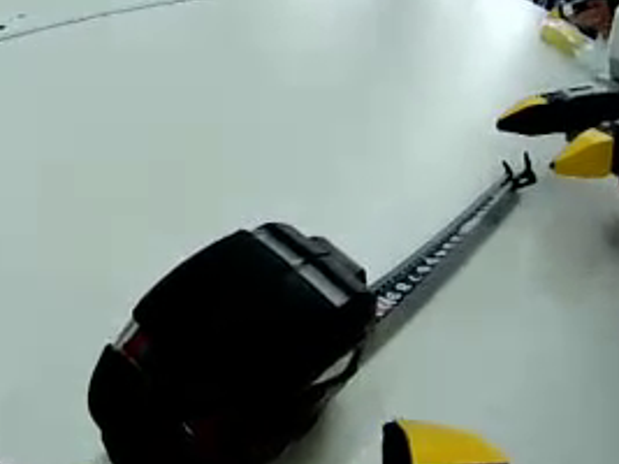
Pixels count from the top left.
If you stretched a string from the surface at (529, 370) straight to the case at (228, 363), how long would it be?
189 millimeters
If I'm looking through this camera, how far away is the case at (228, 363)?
103 millimeters
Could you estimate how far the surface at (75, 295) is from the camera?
186 millimeters
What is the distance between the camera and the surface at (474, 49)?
668 millimeters
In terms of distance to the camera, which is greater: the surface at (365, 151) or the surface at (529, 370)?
the surface at (365, 151)
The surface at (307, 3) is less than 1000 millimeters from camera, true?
yep
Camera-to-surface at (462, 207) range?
321 millimeters
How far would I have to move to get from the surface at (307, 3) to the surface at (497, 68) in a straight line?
281 millimeters
